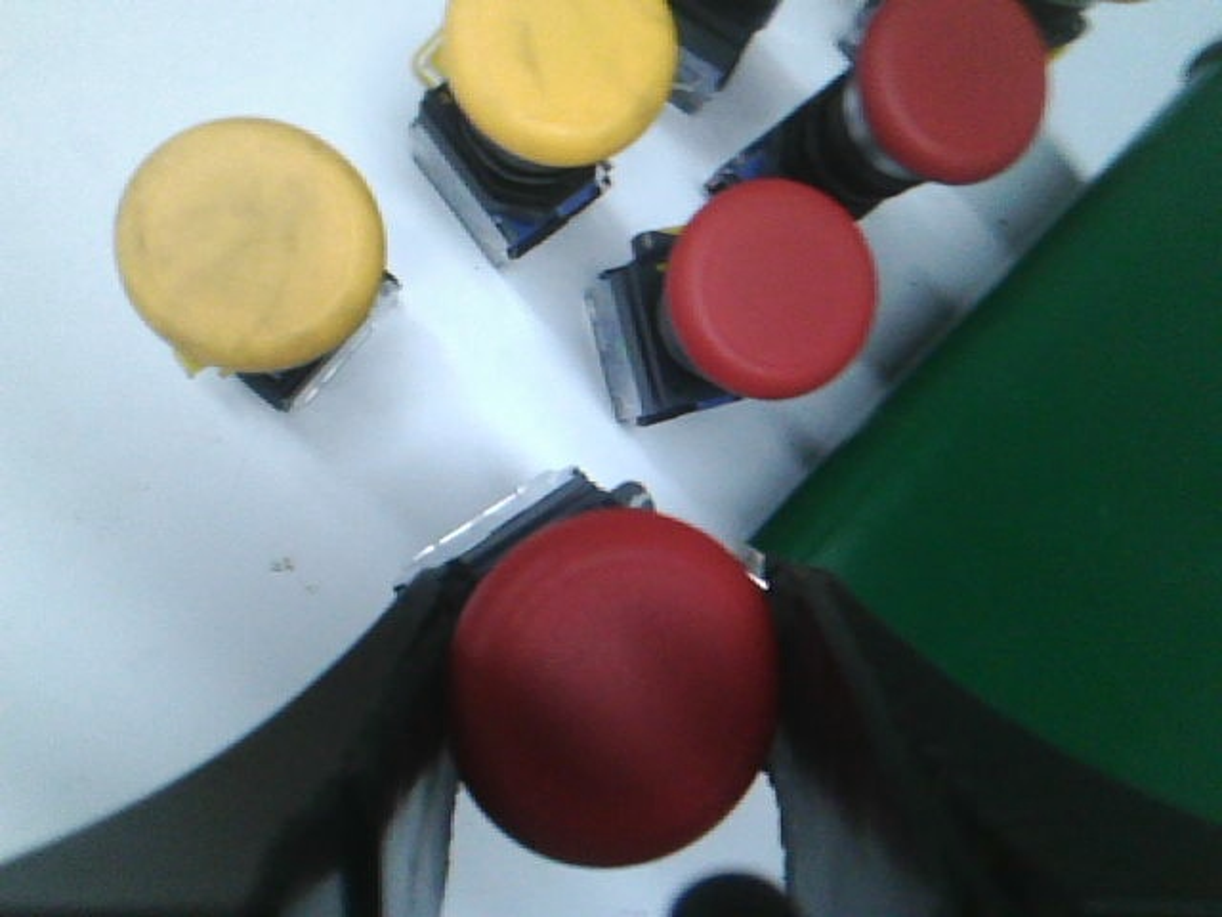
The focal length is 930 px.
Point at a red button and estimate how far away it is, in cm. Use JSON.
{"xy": [613, 658], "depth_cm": 10.6}
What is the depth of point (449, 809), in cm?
11.5
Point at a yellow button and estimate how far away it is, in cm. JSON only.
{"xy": [249, 228], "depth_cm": 14.4}
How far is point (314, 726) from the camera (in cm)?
8.2
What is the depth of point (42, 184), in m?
0.20
